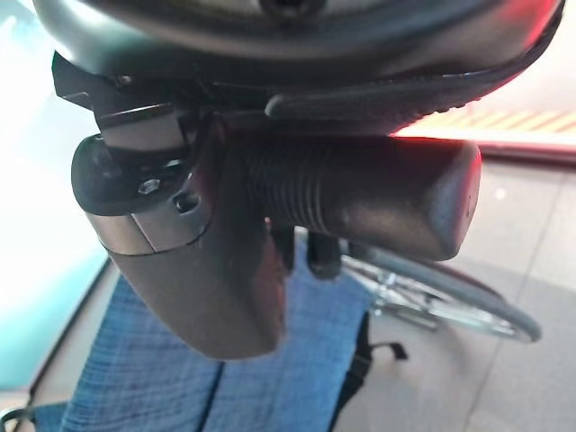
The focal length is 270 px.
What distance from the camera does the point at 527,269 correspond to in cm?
58.7

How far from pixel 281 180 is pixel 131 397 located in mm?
219

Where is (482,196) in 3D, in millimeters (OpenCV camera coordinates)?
(507, -73, 699)

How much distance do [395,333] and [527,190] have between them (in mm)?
471

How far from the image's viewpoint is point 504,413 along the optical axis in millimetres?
523

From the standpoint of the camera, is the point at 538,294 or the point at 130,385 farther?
the point at 538,294

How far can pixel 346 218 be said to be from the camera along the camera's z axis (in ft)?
0.22

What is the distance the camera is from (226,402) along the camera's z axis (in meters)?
0.26

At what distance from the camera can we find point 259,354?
3.46 inches

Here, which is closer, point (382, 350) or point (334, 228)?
point (334, 228)

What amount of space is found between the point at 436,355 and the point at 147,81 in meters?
0.77

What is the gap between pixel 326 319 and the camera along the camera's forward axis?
1.314ft

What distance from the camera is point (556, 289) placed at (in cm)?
54.5

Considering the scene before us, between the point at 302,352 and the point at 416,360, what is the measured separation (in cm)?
44.0

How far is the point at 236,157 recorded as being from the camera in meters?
0.07

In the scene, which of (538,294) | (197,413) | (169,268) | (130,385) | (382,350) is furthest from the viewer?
(382,350)

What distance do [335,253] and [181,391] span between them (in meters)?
0.20

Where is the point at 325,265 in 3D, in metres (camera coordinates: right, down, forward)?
(0.017, 0.018, 0.117)

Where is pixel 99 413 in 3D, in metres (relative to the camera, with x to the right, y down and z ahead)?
(-0.126, 0.127, 0.181)

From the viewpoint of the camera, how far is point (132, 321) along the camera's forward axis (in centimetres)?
19.2

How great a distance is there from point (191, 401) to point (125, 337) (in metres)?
0.09

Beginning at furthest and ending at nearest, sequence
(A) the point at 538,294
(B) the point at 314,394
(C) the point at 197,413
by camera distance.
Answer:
(A) the point at 538,294
(B) the point at 314,394
(C) the point at 197,413

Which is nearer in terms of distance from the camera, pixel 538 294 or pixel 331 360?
pixel 331 360
